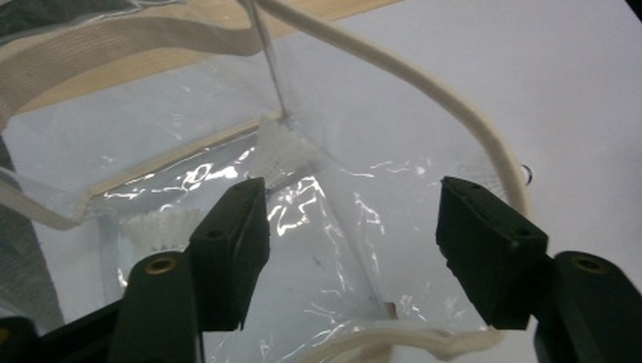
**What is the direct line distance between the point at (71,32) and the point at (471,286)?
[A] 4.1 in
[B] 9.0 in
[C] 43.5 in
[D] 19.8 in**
B

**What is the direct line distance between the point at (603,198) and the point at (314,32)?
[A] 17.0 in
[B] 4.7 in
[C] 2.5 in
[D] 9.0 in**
A

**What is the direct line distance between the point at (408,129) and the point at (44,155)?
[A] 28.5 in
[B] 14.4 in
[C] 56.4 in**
B

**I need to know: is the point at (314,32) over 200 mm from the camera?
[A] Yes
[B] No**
B

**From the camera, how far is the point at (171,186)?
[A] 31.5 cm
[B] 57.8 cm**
A

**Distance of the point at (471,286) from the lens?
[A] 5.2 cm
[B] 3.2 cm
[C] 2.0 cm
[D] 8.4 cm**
D

